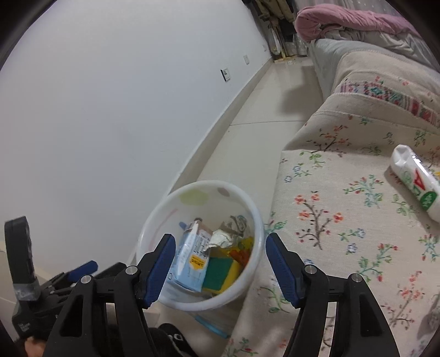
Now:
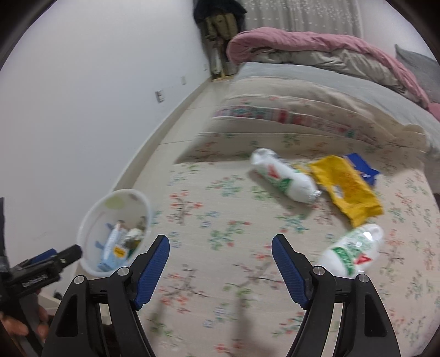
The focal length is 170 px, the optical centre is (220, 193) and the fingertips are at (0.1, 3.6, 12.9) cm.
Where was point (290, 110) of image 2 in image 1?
[421, 102]
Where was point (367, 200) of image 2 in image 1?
out of view
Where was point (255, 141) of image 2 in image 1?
[391, 133]
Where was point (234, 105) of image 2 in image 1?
[367, 81]
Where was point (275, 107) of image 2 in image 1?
[408, 94]
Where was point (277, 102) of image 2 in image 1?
[409, 88]
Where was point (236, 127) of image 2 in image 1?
[371, 110]
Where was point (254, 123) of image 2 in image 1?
[390, 109]
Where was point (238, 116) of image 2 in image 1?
[373, 97]
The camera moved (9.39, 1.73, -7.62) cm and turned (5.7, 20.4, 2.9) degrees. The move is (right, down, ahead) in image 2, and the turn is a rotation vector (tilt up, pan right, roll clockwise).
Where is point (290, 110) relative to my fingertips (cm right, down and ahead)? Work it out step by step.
Same point in image 1: (421, 102)
Lens distortion: too large to triangulate
Depth by eye ≈ 23.2 cm
Right of the camera ≈ 11.2 cm
Down from the camera ≈ -13.3 cm
From the fingertips = (right, down, depth) - fingertips = (11.2, -13.3, 23.2) - (0.1, 3.6, 12.9) = (11.1, -16.9, 10.3) cm
Would closing now pinch that exact spot? no
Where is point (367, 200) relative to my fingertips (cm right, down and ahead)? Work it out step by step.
Same point in image 1: out of view, so can't triangulate
Depth by eye ≈ 16.7 cm
Right of the camera ≈ 19.9 cm
Down from the camera ≈ 1.0 cm
From the fingertips = (right, down, depth) - fingertips = (19.9, 1.0, 16.7) - (0.1, 3.6, 12.9) = (19.8, -2.6, 3.8) cm
Would closing now pinch that exact spot? no
